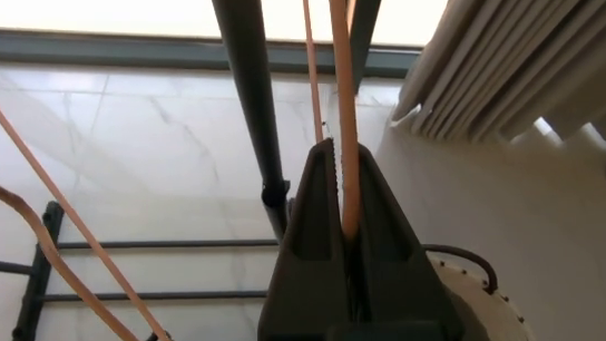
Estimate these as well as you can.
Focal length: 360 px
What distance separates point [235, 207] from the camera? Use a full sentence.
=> In camera coordinates, point [235, 207] has a depth of 100.8 cm.
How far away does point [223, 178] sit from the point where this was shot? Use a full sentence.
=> The z-distance from the camera to point [223, 178] is 101.7 cm.
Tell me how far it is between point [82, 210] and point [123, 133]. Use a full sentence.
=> The distance from point [82, 210] to point [123, 133] is 24.0 cm.
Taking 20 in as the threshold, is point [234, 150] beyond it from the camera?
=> yes
